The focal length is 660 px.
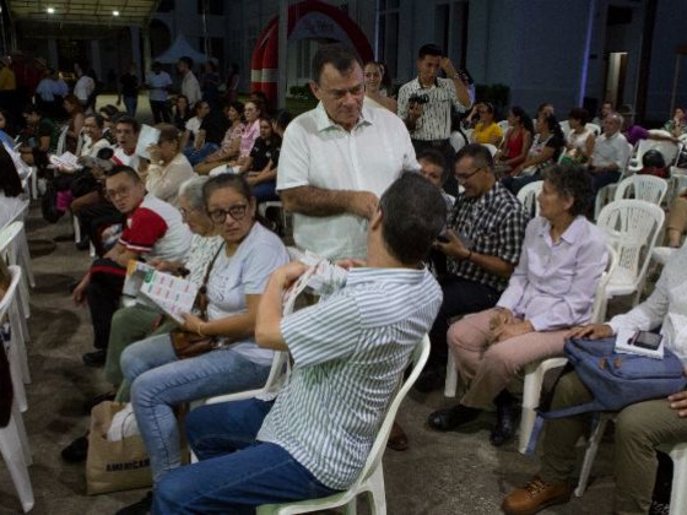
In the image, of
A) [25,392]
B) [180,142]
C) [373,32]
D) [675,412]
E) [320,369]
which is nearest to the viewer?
[320,369]

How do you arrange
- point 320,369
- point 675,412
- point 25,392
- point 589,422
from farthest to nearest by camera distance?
point 25,392 → point 589,422 → point 675,412 → point 320,369

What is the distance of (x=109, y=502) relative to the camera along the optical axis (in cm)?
261

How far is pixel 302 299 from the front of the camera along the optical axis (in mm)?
4341

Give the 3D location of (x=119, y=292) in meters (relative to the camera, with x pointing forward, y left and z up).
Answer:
(3.63, 1.22, -0.19)

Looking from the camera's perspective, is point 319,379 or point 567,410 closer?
point 319,379

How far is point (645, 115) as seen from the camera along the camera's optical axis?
53.5 feet

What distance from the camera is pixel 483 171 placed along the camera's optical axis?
3.27m

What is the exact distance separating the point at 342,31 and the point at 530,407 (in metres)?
8.44

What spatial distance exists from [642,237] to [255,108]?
13.7 feet

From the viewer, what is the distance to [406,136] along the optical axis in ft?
9.14

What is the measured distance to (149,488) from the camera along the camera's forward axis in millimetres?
2692

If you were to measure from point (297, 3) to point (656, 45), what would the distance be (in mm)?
11027

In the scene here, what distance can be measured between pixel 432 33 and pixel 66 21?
1048 centimetres

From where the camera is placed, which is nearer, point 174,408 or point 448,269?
point 174,408

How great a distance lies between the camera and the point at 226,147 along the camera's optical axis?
7.28 m

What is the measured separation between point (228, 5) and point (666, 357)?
34.4 metres

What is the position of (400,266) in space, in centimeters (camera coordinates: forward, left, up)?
(166, -14, -2)

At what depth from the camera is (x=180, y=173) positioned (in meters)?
5.00

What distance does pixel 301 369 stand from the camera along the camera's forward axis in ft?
5.62

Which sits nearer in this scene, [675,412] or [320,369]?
[320,369]

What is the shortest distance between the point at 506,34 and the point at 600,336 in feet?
44.3

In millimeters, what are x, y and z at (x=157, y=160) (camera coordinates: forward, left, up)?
(5207, 1455, 764)
